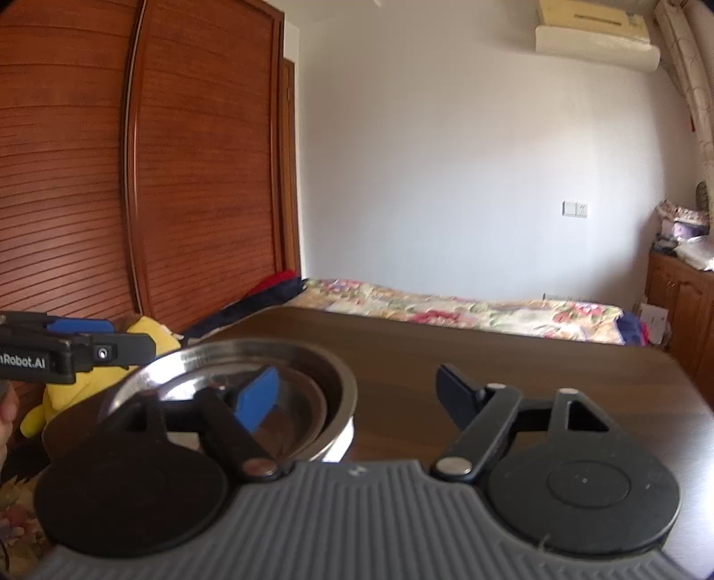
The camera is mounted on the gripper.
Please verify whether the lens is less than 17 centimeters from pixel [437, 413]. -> No
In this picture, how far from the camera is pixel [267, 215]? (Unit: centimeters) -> About 133.5 centimeters from the camera.
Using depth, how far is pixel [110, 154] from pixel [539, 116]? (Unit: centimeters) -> Around 213.8 centimeters.
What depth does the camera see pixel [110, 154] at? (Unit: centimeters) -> Close to 67.9 centimeters.
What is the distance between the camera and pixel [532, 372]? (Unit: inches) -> Close to 13.4 inches.
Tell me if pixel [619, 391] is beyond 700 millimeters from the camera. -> No
